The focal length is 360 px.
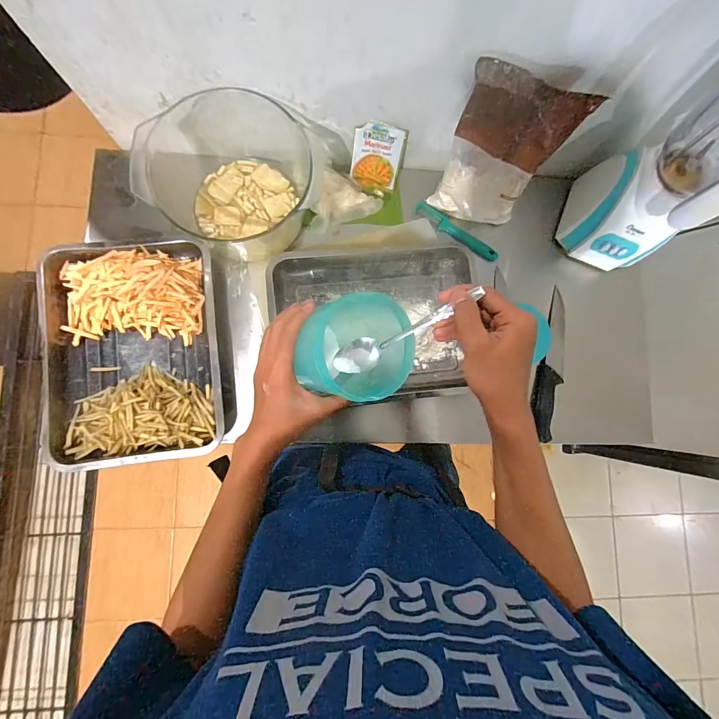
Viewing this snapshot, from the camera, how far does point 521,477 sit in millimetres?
345

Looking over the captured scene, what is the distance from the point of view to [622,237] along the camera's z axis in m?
0.58

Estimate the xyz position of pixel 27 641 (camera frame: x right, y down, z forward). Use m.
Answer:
(-1.109, 0.944, 1.210)

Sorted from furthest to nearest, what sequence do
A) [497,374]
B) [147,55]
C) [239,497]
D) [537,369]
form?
[537,369] → [147,55] → [239,497] → [497,374]

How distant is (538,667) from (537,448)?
17.9 centimetres

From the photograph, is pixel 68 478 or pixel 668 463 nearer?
pixel 668 463

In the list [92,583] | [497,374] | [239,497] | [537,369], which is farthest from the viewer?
[92,583]

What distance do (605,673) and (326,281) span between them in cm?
55.3

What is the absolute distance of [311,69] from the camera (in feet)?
1.57

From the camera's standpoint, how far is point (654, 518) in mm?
1434

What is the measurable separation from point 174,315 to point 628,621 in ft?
6.14

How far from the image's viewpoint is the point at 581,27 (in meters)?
0.42

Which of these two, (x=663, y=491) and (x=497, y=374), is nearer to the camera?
(x=497, y=374)

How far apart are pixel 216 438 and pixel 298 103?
20.23 inches

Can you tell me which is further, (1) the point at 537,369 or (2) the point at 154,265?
(1) the point at 537,369

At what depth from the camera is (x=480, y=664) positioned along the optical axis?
7.70 inches

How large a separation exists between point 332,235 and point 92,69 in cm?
38.6

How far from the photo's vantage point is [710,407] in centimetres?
86.1

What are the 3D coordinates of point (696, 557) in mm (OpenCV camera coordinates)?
(1349, 795, 1450)

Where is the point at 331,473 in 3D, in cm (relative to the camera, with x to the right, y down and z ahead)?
(-3.4, 13.8, 43.7)

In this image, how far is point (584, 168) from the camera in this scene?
0.64 metres

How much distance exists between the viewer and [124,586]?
1.23m

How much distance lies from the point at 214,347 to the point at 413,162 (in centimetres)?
47.4
